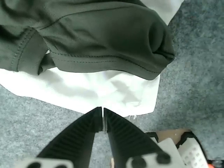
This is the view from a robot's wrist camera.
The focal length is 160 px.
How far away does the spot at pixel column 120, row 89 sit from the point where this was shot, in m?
0.168 meters

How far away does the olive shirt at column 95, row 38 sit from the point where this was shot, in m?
0.141 meters

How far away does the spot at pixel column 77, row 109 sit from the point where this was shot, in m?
0.161 meters

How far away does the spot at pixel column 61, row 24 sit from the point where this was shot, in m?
0.138 meters

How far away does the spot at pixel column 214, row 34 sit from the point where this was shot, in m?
0.177 meters

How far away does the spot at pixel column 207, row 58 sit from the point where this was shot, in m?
0.186 meters

